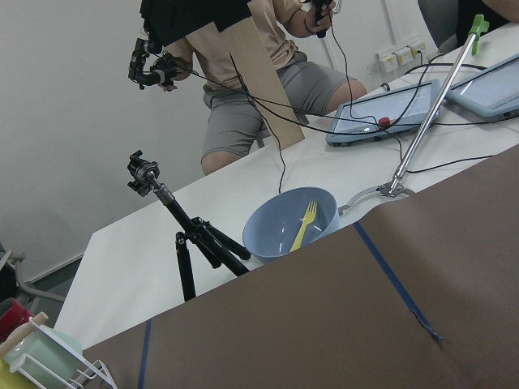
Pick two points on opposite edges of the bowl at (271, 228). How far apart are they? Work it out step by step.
Physical size ≈ 19.3 cm
Edges: (244, 243), (334, 199)
Size in the image = √((334 - 244)² + (243 - 199)²) = 100 px
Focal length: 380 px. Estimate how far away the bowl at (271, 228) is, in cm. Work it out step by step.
Depth = focal length × physical size / size in the image = 380 × 19.3 / 100 = 73.3 cm
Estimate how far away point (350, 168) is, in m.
0.941
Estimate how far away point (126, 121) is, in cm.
233.3
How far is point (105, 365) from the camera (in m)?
0.624
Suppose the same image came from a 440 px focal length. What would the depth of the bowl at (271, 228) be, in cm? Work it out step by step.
Depth = focal length × physical size / size in the image = 440 × 19.3 / 100 = 84.9 cm
